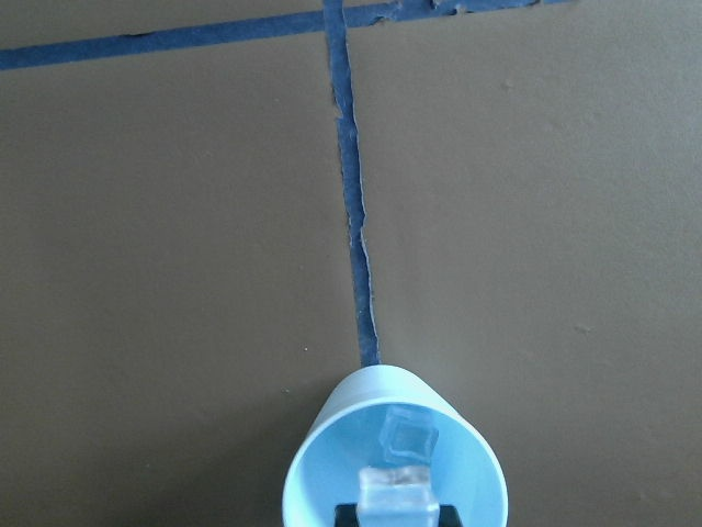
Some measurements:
I'd like to know the distance between the point at 142,261 and the point at 351,107. Answer in mm. Tell me briefly.
From the point at 142,261 to the point at 351,107 it is 129 mm.
How long would a straight line from the point at 153,102 to the point at 551,216 be (mm)? Tell me briefly.
The distance of the point at 153,102 from the point at 551,216 is about 203 mm.
Can you tell how far the point at 551,216 is from the camera (mm)? Tell me briefly.
Looking through the camera, the point at 551,216 is about 249 mm away.
What's the camera's distance to the point at 153,102 (mm)? Tell me briefly.
From the viewpoint of this photo, the point at 153,102 is 248 mm away.
I'd like the distance from the camera to the point at 20,52. Answer in mm. Tell me briefly.
Looking through the camera, the point at 20,52 is about 247 mm away.
